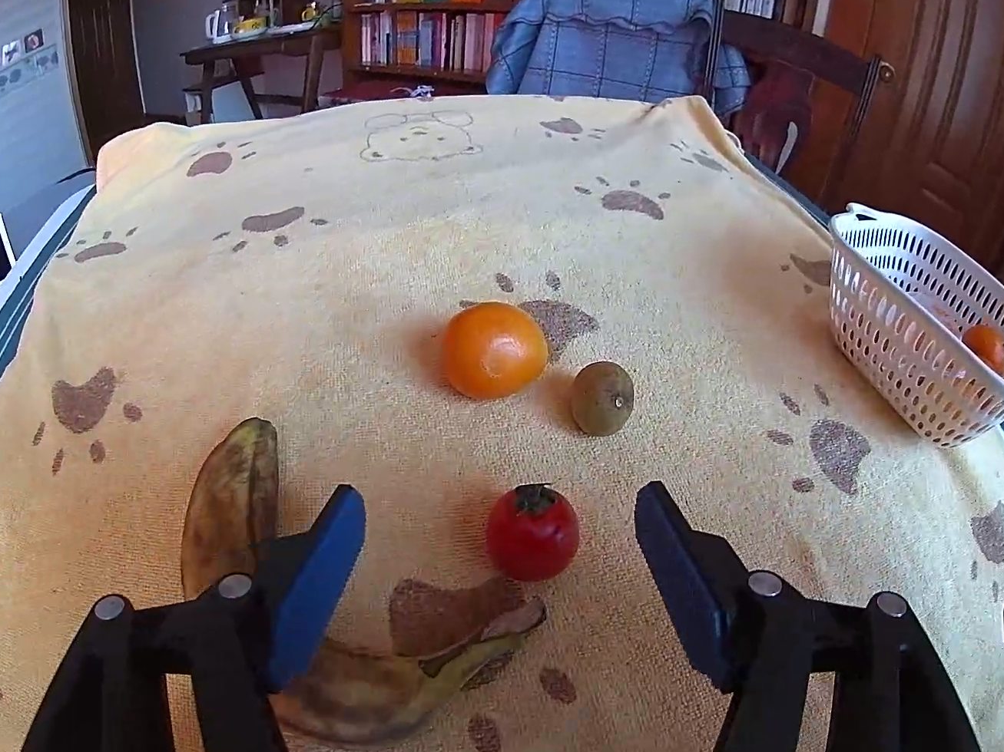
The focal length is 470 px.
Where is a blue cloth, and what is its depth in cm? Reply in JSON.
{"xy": [611, 44], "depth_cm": 92.1}
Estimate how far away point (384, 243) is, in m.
0.252
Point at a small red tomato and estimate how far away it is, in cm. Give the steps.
Position in the image: (532, 536)
Edge pixels: (485, 536), (579, 530)
Size in the image = sqrt((579 - 485)^2 + (536 - 530)^2) = 94 px
Actual size: about 2.8 cm
Distance from the camera = focal length * actual size / size in the image = 470 * 2.8 / 94 = 14.0 cm
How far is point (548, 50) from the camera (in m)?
1.005
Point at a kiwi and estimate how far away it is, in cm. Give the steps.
Position in the image: (601, 397)
Edge pixels: (601, 361), (601, 437)
Size in the image = 437 - 361 = 76 px
Actual size: about 2.8 cm
Distance from the camera = focal length * actual size / size in the image = 470 * 2.8 / 76 = 17.3 cm
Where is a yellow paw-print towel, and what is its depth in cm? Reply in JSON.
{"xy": [426, 229], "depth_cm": 26.6}
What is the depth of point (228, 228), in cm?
25.6
